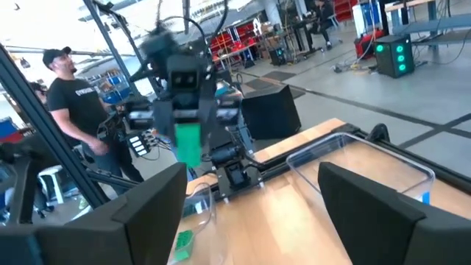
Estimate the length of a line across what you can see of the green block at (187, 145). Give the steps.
Actual span: about 3.2 cm
Opposite edges: (176, 145), (199, 145)
Span in the image = 199 - 176 = 23 px
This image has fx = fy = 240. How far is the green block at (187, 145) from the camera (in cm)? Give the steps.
Distance = focal length * actual span / span in the image = 240 * 3.2 / 23 = 33.4 cm
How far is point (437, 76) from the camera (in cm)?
271.4
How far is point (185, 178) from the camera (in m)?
0.099
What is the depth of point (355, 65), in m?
4.086
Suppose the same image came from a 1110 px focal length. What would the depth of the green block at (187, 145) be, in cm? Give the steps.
Distance = focal length * actual span / span in the image = 1110 * 3.2 / 23 = 154.4 cm
